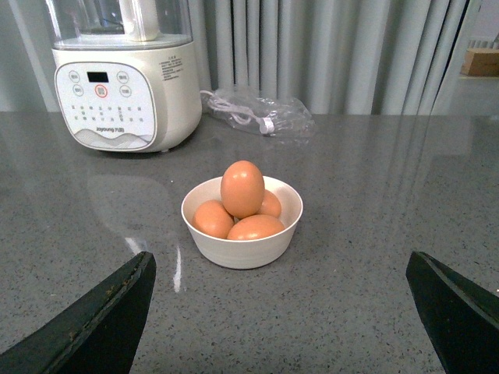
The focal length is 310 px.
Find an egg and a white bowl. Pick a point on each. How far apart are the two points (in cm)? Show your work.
Egg: at (243, 185), depth ≈ 28.3 cm
White bowl: at (229, 253), depth ≈ 26.8 cm
Offset across the image ≈ 6.1 cm
Depth offset = 28.3 - 26.8 = 1.5 cm
Total distance = sqrt(offset across the image^2 + depth offset^2) = sqrt(6.1^2 + 1.5^2) = 6.3 cm
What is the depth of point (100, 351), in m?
0.073
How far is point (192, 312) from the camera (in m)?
0.249
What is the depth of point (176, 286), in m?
0.273
